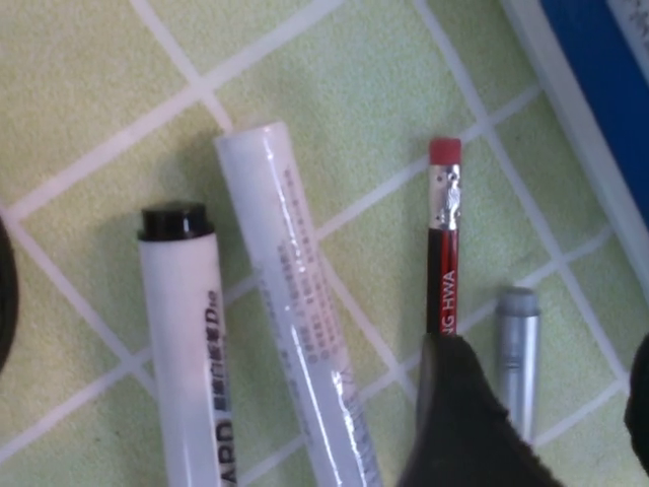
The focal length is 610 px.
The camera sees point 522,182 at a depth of 14 cm.
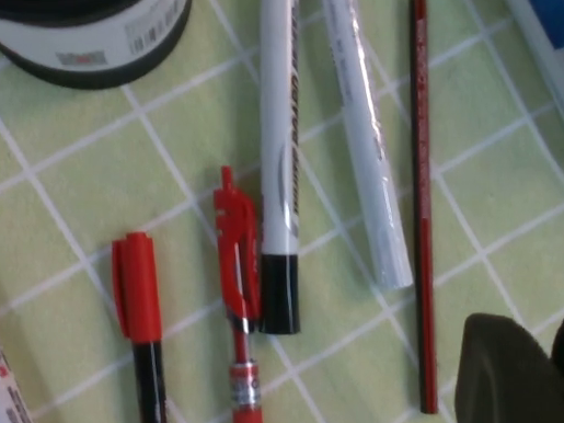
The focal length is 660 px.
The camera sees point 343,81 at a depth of 26 cm.
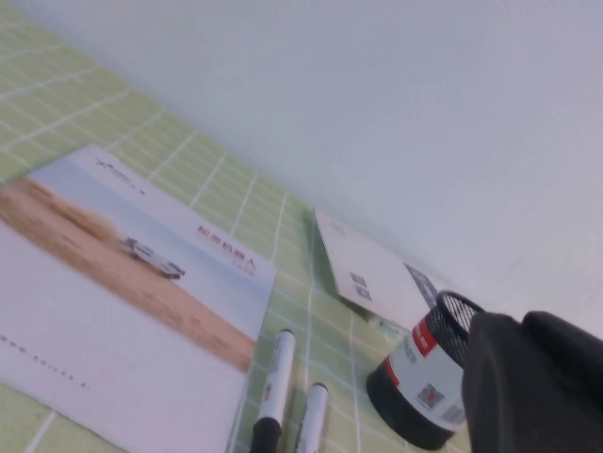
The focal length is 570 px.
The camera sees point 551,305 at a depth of 83 cm.
